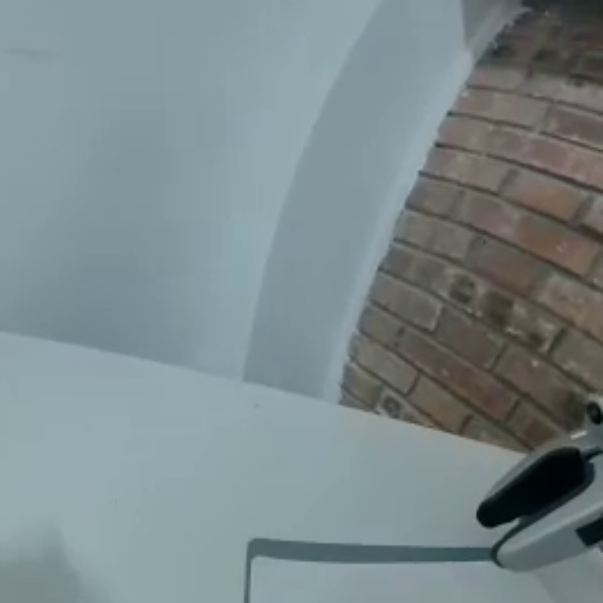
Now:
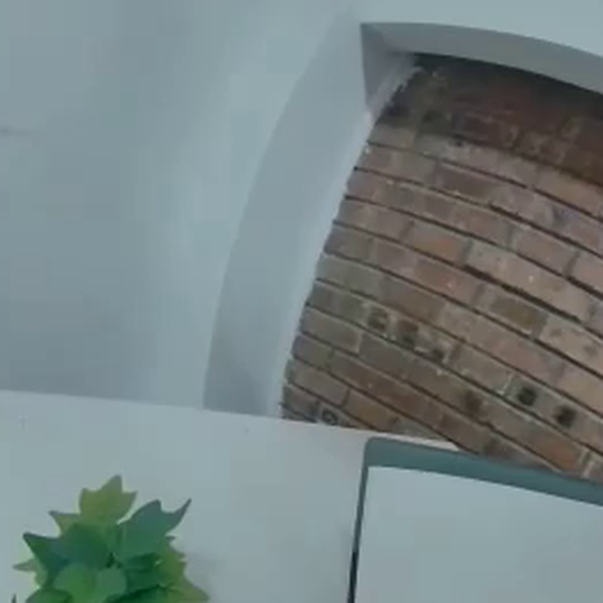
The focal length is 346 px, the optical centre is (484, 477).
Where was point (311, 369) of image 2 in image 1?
[377, 346]
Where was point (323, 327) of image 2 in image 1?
[395, 297]
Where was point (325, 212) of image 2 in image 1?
[409, 163]
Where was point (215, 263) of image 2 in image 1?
[269, 206]
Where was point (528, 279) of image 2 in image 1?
out of view
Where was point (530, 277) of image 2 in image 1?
out of view
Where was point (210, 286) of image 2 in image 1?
[261, 233]
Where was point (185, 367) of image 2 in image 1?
[226, 327]
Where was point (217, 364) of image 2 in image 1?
[264, 328]
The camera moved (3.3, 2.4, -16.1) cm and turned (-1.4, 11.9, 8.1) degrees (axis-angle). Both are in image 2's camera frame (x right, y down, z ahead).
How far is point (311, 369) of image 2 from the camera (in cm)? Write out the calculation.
In image 1: (377, 346)
Lens distortion: too large to triangulate
Depth by eye ≈ 69.9 cm
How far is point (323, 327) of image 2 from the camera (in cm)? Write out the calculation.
In image 1: (395, 297)
Lens distortion: too large to triangulate
Depth by eye ≈ 66.1 cm
